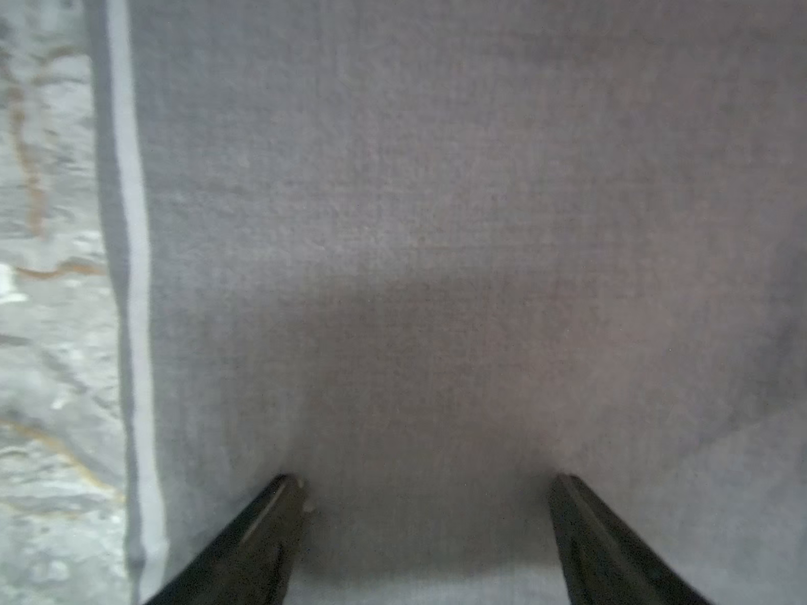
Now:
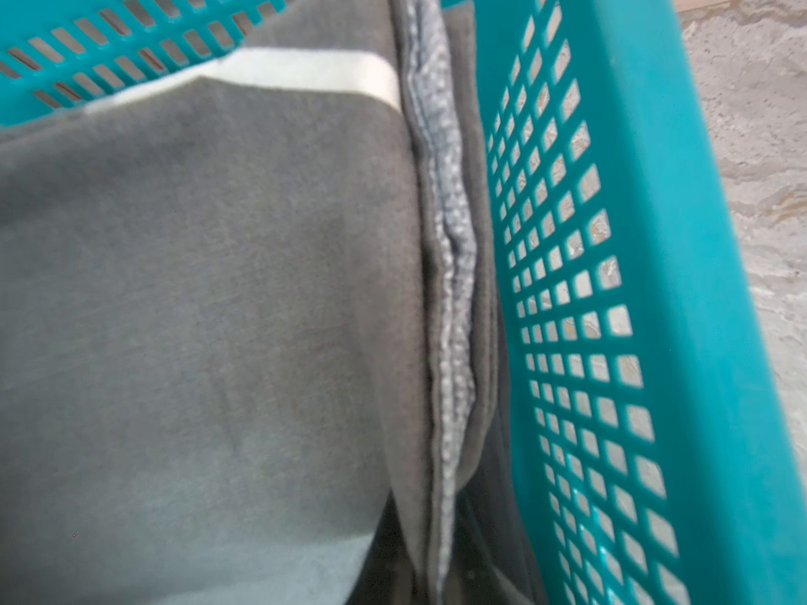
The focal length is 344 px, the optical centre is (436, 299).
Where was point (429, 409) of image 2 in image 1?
moved
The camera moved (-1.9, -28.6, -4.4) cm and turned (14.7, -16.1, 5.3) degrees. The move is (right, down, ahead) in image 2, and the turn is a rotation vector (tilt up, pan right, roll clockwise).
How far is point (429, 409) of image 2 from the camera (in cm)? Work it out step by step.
Same point in image 1: it moved, so can't triangulate
Estimated depth ~ 7.0 cm
